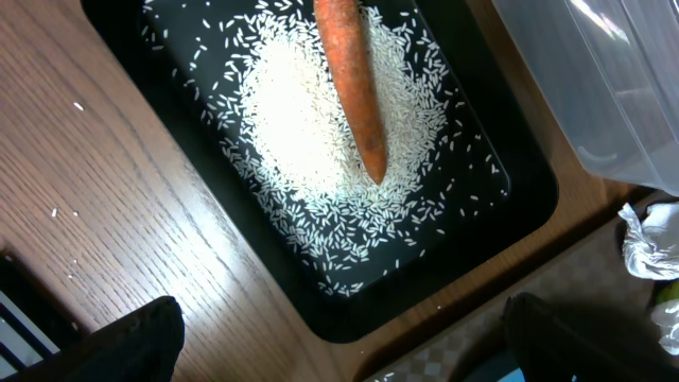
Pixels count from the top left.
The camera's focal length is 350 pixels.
Current distance from fingertips to the carrot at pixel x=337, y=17? In centimetres, please.
17.5

To get my fingers lined up with the black tray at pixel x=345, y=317, which way and how far do I move sideways? In centimetres, please. Use signs: + is right.
0.3

After a 21 centimeters push forward along its pointing axis, is the end effector still shy of the black tray?
No

